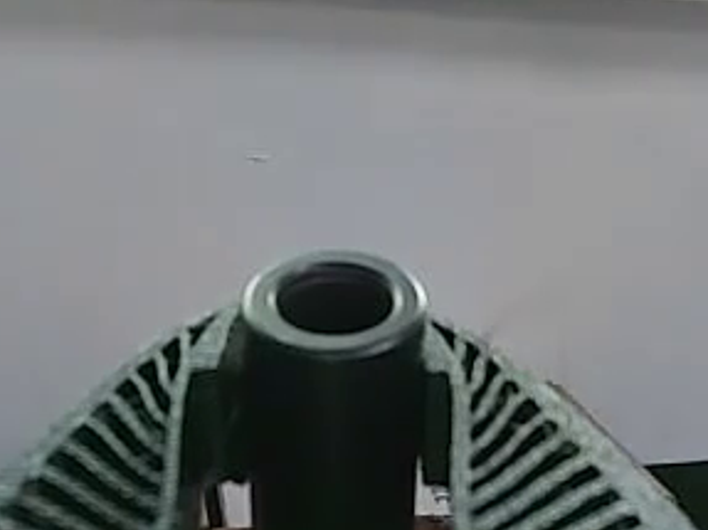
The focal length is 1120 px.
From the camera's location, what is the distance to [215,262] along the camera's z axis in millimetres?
505

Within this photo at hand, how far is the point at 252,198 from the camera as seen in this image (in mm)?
500

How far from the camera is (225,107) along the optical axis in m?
0.48

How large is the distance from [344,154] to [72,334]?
5.64 inches

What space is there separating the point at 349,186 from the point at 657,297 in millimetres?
181

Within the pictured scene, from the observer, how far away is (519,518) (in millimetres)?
97

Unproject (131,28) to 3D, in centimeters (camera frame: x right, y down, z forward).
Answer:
(-9.2, -9.8, 45.7)

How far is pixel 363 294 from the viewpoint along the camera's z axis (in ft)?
0.43

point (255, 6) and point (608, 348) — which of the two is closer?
point (255, 6)

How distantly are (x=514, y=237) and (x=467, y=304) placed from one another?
4.0 cm

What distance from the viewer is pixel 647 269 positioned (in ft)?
1.88

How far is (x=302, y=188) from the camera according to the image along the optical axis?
50.5 cm

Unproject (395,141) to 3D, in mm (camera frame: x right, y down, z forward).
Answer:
(19, -56, 509)

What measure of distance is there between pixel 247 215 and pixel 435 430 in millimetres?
383

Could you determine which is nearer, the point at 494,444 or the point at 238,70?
the point at 494,444

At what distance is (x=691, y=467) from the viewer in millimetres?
576

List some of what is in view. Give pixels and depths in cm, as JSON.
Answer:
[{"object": "held sleeve", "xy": [331, 440], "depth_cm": 12.3}]

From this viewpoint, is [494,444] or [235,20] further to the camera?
[235,20]
